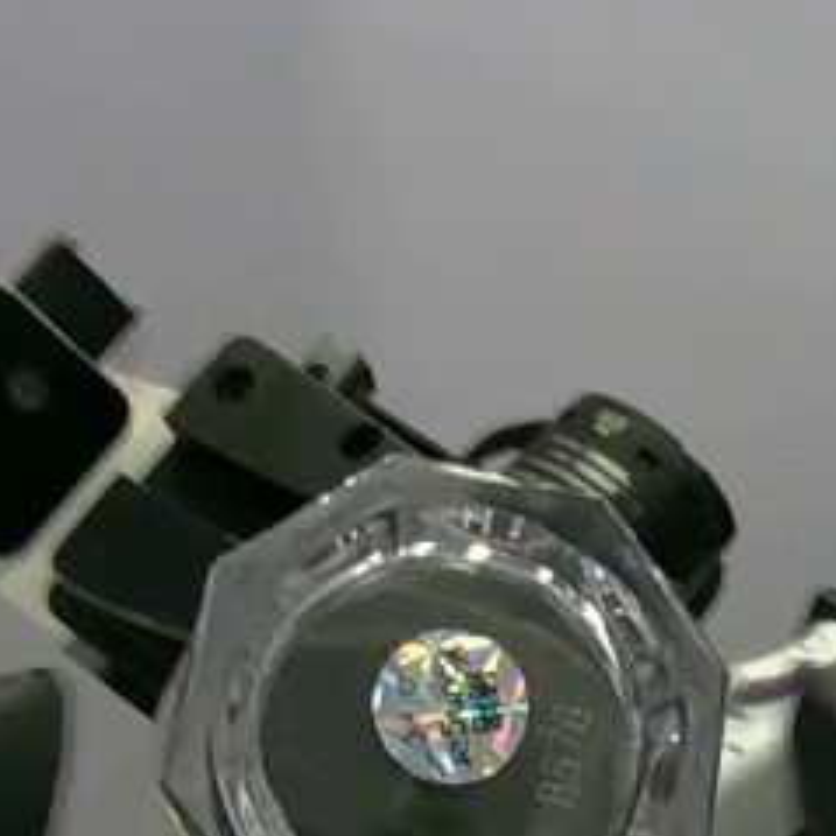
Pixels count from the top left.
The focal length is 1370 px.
the small shiny sticker width (real): 0.015 m
camera-to-small shiny sticker distance: 0.134 m
